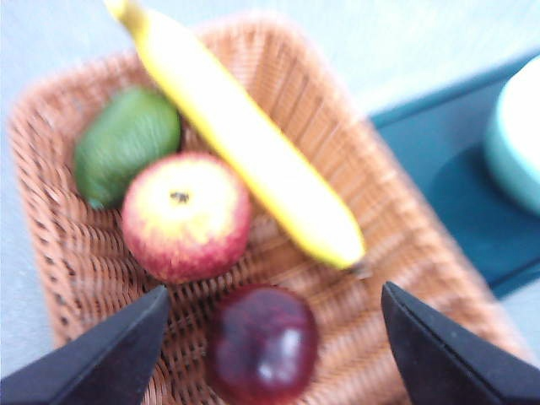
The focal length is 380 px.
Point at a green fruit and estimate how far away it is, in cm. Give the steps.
Pixel: (136, 131)
Edges: (77, 188), (168, 102)
Size in the image = sqrt((168 - 77)**2 + (188 - 102)**2) = 125 px
True size ~ 7.6 cm
Distance from the camera = focal length * true size / size in the image = 380 * 7.6 / 125 = 23.1 cm
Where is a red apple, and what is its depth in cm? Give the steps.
Pixel: (186, 210)
Edges: (122, 217), (249, 217)
Size in the image = 249 - 122 = 127 px
True size ~ 6.6 cm
Distance from the camera = focal length * true size / size in the image = 380 * 6.6 / 127 = 19.7 cm
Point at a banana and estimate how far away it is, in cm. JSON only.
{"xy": [190, 75], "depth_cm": 22.7}
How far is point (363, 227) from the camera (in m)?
0.24
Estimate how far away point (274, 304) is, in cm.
18.2
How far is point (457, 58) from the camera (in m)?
0.34
